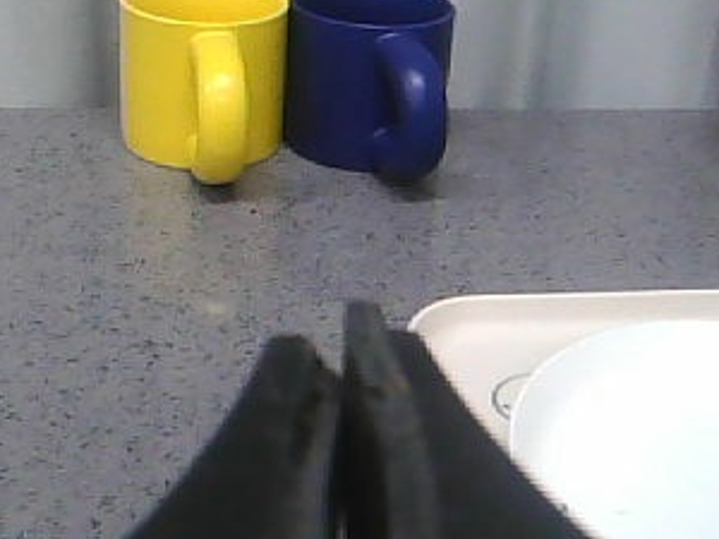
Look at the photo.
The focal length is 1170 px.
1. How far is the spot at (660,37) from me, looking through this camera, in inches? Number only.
27.6
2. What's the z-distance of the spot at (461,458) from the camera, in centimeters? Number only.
9.3
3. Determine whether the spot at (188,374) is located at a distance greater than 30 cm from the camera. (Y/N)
Y
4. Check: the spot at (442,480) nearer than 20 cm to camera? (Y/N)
Y
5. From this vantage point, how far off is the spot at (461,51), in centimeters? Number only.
68.6
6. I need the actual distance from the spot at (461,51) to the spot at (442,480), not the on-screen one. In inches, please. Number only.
24.3
